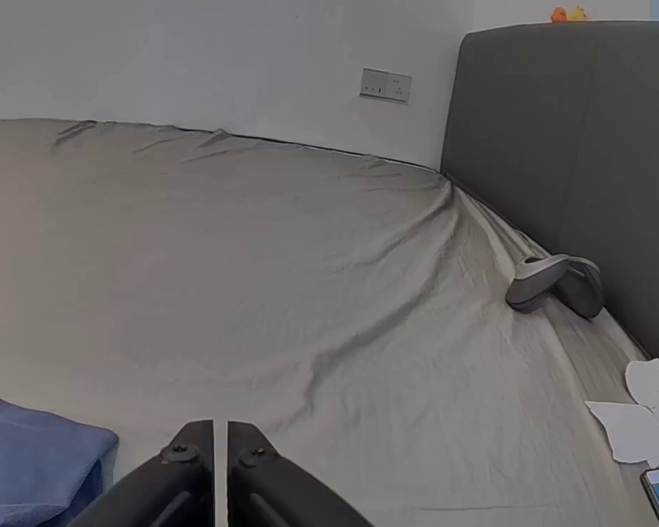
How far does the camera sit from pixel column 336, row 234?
Around 681 mm.
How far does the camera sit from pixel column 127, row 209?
Around 624 mm.
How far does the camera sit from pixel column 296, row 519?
Around 66 mm.
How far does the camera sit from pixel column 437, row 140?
Around 1427 mm.
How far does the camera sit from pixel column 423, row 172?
Around 1304 mm.
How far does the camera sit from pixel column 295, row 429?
Around 308 mm.
